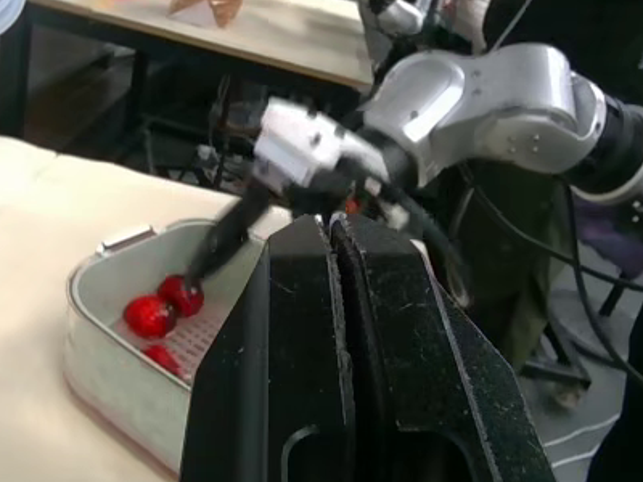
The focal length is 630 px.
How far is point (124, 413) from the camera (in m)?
0.334
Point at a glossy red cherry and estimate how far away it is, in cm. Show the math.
Position in the image: (188, 299)
Edges: (166, 278), (200, 309)
Apparent size = √((200 - 166)² + (309 - 278)²) = 46 px
Actual size ≈ 3.1 cm
Distance from the camera = focal length × actual size / apparent size = 630 × 3.1 / 46 = 42.5 cm
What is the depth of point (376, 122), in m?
0.349
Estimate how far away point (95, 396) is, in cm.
34.5
